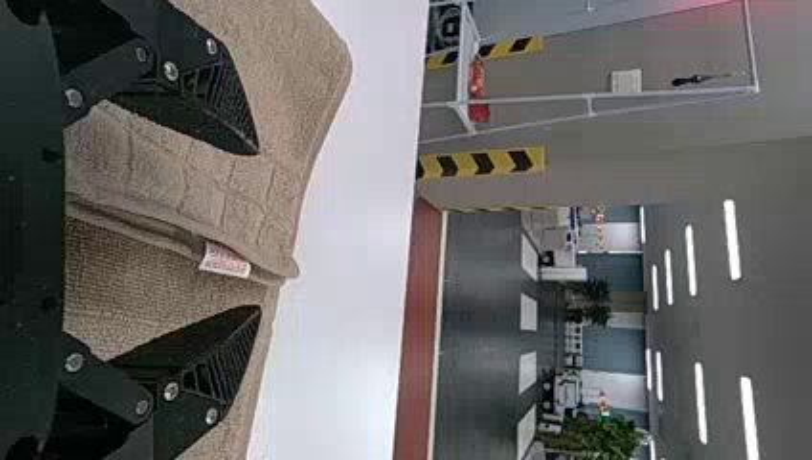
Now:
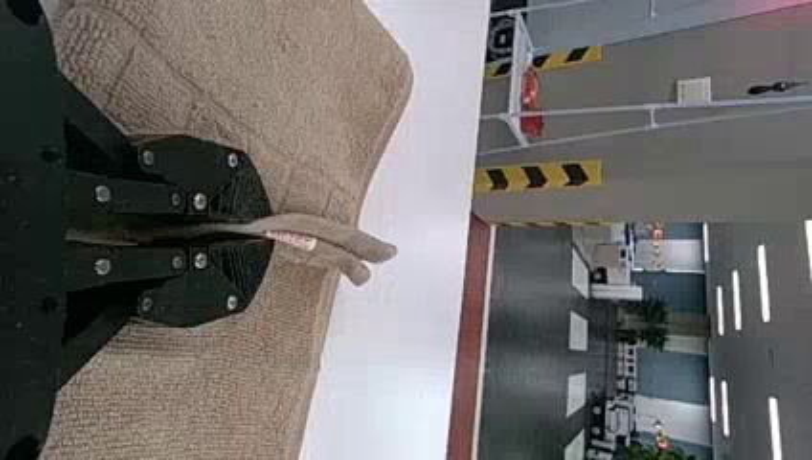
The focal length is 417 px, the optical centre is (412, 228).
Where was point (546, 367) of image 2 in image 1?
[499, 348]
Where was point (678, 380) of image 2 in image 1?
[620, 354]
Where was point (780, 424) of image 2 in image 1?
[704, 386]
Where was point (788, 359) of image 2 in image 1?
[710, 327]
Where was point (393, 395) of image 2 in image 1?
[343, 361]
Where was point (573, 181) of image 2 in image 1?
[519, 167]
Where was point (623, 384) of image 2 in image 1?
[570, 360]
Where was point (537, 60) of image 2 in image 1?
[483, 49]
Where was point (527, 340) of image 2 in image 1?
[480, 322]
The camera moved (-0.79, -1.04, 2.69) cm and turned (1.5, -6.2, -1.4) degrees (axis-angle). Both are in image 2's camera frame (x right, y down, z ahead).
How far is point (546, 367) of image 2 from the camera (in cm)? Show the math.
Match in image 1: (499, 348)
Lens distortion: small
Without the rotation = (499, 348) rotated by (-1.5, 6.2, 1.4) degrees = (545, 366)
Parallax in x = 545 - 546 = -1 px, too small to triangulate
Depth ≈ 472.6 cm
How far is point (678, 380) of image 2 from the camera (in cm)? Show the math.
Match in image 1: (620, 354)
Lens distortion: small
Without the rotation = (620, 354) rotated by (-1.5, 6.2, 1.4) degrees = (678, 380)
Parallax in x = 678 - 678 = 0 px, too small to triangulate
Depth ≈ 1212.1 cm
